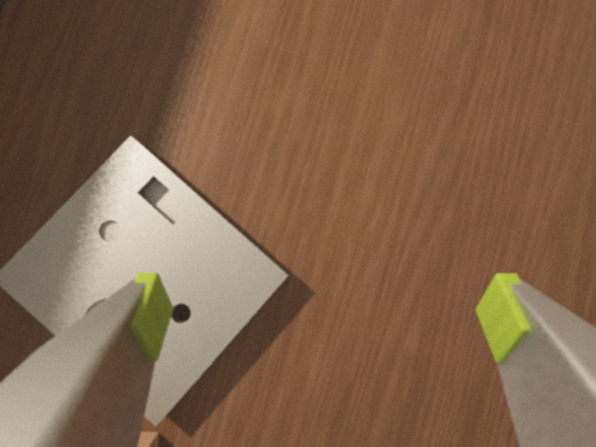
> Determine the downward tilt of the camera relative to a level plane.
85°
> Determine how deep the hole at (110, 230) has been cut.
4 millimetres
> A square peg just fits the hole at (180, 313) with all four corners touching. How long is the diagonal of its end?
18 millimetres
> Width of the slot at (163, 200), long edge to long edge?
22 millimetres
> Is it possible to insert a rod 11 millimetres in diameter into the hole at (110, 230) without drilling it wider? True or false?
true
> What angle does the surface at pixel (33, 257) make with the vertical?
90°
